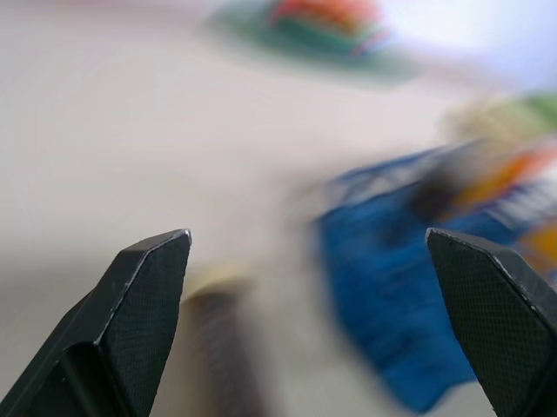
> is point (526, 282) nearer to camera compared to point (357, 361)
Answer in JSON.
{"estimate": true}
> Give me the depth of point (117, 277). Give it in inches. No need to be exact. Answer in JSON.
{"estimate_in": 3}
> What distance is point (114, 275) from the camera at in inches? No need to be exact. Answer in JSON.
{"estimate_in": 3}
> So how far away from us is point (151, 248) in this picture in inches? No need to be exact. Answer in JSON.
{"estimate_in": 3}
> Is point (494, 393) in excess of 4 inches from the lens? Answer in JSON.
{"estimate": false}
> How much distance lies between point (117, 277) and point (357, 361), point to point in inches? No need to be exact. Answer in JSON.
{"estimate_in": 5}
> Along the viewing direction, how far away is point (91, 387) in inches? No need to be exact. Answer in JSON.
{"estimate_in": 2}
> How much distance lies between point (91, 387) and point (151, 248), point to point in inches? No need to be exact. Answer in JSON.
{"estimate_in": 1}
